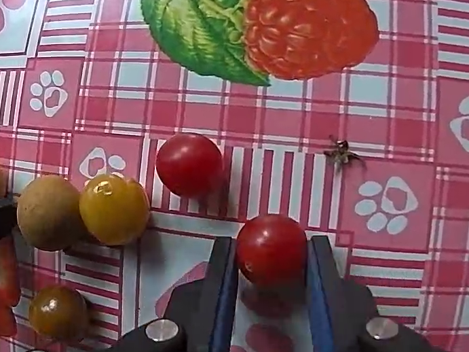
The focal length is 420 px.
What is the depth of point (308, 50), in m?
0.135
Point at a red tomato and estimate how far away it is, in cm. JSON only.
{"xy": [271, 249], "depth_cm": 10.9}
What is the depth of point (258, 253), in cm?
11.0
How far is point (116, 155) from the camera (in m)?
0.140
